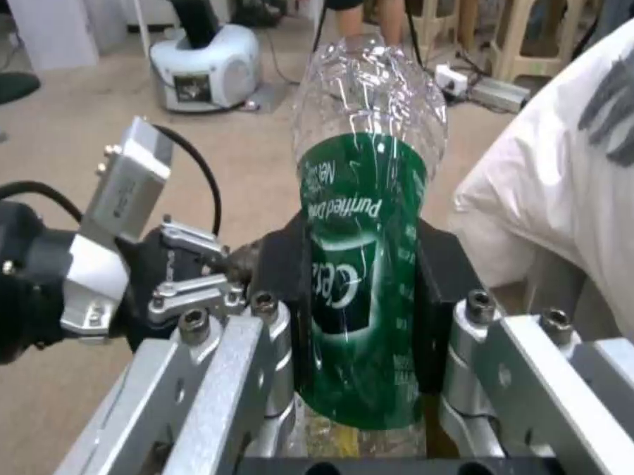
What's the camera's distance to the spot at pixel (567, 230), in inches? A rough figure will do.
~26 in
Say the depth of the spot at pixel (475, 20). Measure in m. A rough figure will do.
~1.94 m
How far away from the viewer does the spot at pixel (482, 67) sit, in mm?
~1791 mm
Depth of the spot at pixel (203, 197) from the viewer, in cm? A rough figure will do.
~133 cm
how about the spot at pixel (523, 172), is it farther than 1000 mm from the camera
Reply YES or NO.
NO
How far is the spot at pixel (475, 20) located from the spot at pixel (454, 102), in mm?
~586 mm
